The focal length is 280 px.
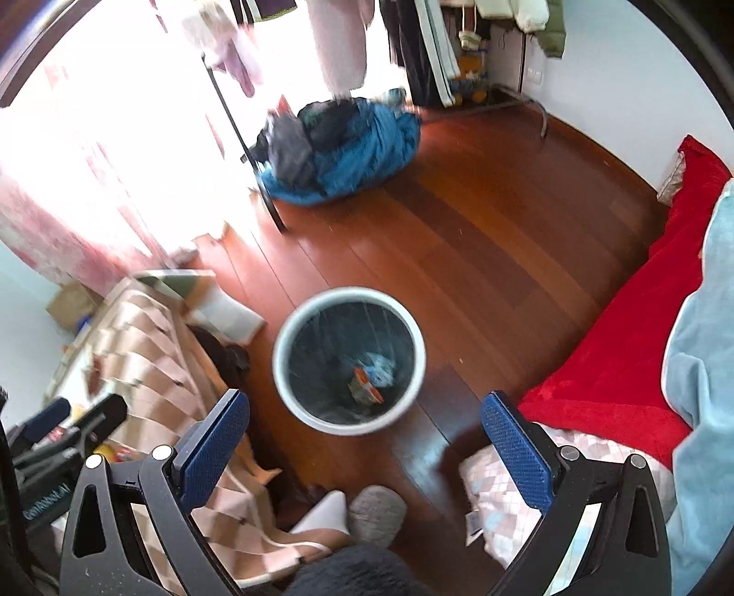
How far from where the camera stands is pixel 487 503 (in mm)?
249

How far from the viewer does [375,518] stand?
0.489 meters

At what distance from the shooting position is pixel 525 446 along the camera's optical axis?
0.232 feet

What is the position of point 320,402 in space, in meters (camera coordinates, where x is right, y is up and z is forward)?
(-0.087, -0.180, 0.536)

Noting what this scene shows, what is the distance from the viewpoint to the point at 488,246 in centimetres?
79.7

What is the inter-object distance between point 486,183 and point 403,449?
935 mm

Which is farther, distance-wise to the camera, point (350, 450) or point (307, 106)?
point (307, 106)

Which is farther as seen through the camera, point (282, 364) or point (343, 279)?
point (343, 279)

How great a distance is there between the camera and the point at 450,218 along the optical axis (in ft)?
2.840

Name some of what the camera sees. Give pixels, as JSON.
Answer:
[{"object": "red blanket", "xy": [620, 358]}]

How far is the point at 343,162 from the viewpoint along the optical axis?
83.3 centimetres

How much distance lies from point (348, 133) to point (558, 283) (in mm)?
807

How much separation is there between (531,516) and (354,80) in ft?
3.374

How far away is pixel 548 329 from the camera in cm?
65.8

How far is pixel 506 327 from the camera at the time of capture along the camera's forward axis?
68.6 cm

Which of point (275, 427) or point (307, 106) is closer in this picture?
point (275, 427)

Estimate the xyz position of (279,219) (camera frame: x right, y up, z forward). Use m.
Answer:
(-0.300, 0.321, 0.922)

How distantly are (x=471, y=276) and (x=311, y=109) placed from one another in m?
0.760
